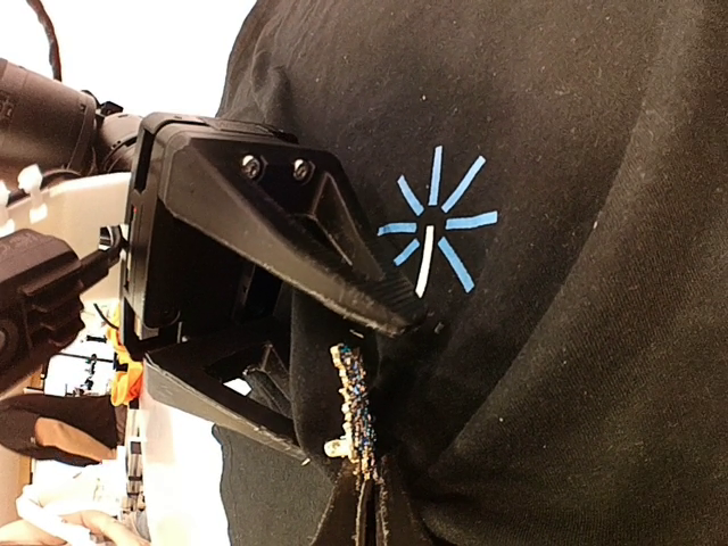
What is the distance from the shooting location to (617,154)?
7.4 cm

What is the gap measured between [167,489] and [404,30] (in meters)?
0.556

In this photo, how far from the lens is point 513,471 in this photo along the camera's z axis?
0.077 meters

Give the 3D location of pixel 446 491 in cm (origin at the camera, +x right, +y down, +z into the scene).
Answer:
(2.1, 5.9, 9.0)

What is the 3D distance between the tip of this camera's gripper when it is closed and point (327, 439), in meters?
0.017

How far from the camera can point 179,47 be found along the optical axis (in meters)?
0.546

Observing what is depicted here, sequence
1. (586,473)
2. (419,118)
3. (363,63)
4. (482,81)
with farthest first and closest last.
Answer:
(363,63), (419,118), (482,81), (586,473)

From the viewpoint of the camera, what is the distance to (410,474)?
0.101 meters

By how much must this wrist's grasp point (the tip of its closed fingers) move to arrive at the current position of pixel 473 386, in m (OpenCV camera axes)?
(0.027, -0.022, 0.004)

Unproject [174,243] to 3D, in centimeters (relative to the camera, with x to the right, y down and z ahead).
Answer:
(-6.4, -0.9, 11.8)

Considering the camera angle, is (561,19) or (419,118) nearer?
(561,19)

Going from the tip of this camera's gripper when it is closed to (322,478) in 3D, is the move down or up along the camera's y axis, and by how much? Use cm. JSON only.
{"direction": "down", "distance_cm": 3.2}

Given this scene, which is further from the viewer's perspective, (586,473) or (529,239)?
(529,239)

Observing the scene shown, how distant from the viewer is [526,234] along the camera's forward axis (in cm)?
9.3

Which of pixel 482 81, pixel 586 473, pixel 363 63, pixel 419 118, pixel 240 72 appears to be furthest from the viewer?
pixel 240 72

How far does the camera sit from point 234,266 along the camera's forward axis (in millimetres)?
146

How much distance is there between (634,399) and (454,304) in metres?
0.057

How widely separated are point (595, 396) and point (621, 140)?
5.8cm

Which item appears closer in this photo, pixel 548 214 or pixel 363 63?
pixel 548 214

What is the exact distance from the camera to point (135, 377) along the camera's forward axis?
70.9 cm

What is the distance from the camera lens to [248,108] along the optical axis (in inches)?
11.63

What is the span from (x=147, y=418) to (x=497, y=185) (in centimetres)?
75.2

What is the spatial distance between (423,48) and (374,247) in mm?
89

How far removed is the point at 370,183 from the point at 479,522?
0.125 metres

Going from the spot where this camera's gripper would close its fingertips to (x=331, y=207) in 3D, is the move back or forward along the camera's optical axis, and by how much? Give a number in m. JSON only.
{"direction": "forward", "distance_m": 0.035}

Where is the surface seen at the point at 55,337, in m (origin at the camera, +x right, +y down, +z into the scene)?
(-0.093, 0.020, 0.089)

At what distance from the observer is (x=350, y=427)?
8.9 centimetres
